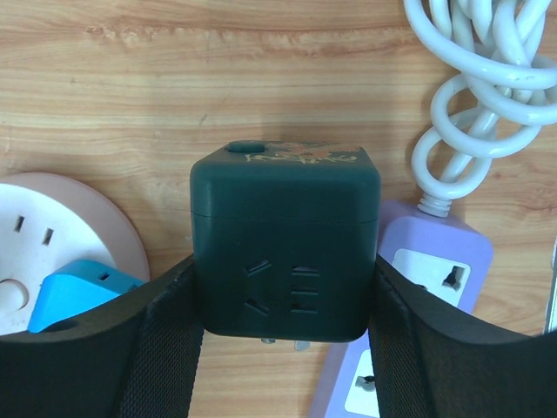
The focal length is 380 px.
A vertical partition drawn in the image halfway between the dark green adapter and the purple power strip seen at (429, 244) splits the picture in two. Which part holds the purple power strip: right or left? right
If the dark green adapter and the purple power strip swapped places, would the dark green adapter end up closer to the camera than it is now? no
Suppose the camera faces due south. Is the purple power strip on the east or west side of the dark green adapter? west
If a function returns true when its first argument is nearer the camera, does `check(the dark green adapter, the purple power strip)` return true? yes
